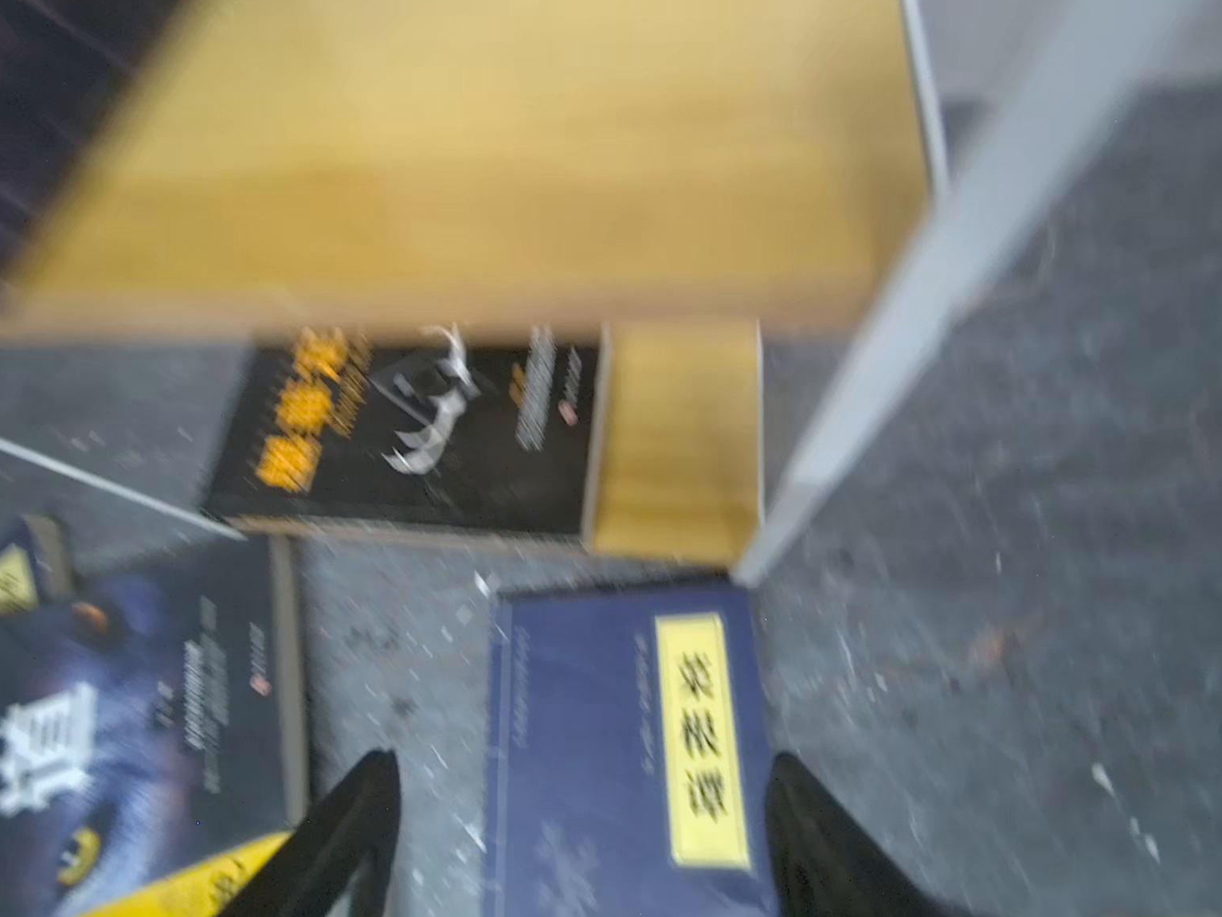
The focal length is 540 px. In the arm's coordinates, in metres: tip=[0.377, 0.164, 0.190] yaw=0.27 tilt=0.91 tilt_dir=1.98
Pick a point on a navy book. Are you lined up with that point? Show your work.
Navy book: pixel (597, 777)
Where the gripper would land if lowered vertically: (637, 748)
Error right in the image: about -0.019 m
Error up in the image: about -0.011 m
Image right, in the arm's axes = (cos(yaw), sin(yaw)) = (cos(0.27), sin(0.27)) = (0.964, 0.267)
Image up, in the arm's axes = (-sin(yaw), cos(yaw)) = (-0.267, 0.964)
Move = error right * image right + error up * image up = -0.019 * (0.964, 0.267) + (-0.011) * (-0.267, 0.964) = (-0.015, -0.016) m
Goal = tip + move = (0.377, 0.164) + (-0.015, -0.016) = (0.362, 0.148) m
Distance to move = sqrt((-0.015)^2 + (-0.016)^2) = 0.022 m
Lined up (within 0.02 m)? 0.022 >= 0.02, so no
